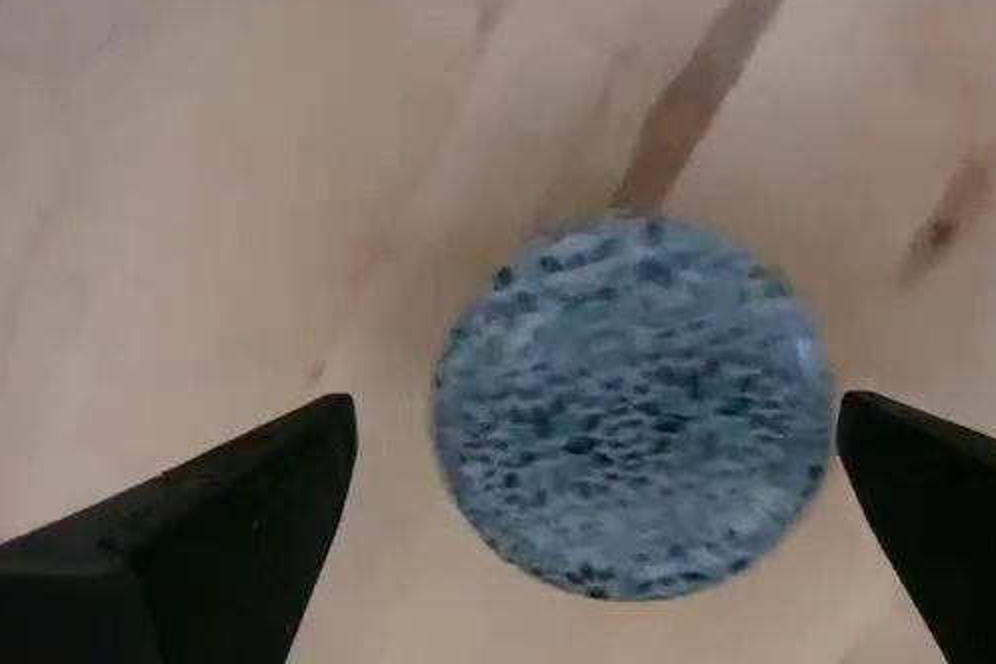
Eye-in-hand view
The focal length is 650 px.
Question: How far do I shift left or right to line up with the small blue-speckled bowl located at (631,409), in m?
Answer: 0.002 meters to the right

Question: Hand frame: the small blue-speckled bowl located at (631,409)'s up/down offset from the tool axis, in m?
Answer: 0.010 meters up

